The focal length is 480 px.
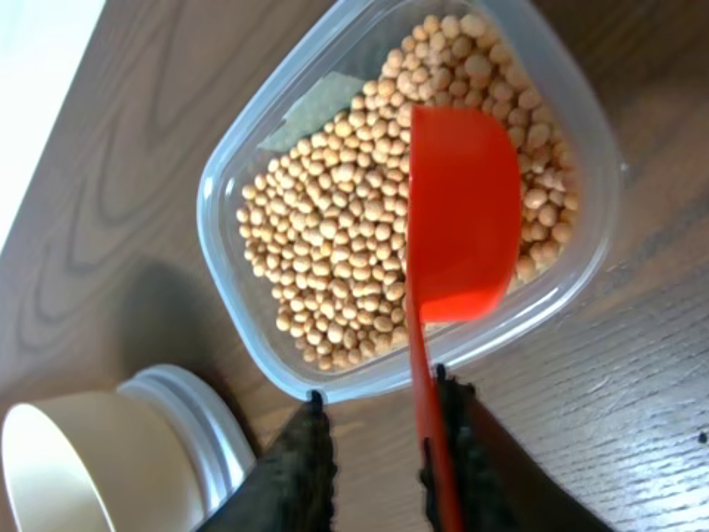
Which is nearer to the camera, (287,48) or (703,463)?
(703,463)

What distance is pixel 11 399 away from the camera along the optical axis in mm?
637

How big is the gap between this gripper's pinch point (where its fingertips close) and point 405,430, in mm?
175

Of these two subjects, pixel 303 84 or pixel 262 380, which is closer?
pixel 303 84

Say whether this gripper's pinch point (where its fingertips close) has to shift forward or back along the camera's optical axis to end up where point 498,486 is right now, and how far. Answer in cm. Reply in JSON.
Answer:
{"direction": "back", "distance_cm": 3.6}

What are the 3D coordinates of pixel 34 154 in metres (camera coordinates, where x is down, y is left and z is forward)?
(-0.104, 0.297, 0.452)

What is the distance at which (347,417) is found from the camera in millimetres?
283

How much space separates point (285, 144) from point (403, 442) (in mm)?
169

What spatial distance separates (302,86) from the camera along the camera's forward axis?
0.572 feet

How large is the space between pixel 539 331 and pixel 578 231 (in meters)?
0.092

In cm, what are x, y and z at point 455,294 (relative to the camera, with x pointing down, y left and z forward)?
(0.7, -2.6, 12.3)

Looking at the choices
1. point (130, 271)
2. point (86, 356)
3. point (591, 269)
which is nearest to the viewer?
point (591, 269)

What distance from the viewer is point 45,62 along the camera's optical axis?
373 millimetres

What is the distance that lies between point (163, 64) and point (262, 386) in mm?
227

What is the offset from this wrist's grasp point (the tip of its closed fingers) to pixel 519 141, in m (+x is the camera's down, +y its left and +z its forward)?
(-0.073, -0.047, 0.050)

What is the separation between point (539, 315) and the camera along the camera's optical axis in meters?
0.138

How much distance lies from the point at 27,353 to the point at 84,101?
1.122ft

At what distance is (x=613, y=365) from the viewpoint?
19.0 cm

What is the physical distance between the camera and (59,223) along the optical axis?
460 mm

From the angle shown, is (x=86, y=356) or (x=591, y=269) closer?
(x=591, y=269)

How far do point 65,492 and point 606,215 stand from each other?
42.4 centimetres

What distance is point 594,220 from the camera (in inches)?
4.79

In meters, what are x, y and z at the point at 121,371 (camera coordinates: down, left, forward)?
(0.095, 0.209, 0.439)

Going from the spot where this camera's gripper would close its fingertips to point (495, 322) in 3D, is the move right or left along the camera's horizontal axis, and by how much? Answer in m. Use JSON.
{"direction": "right", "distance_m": 0.040}

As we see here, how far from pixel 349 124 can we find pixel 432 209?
0.274ft

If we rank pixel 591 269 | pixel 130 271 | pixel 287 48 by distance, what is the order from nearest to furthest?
1. pixel 591 269
2. pixel 287 48
3. pixel 130 271

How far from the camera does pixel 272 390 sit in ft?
1.046
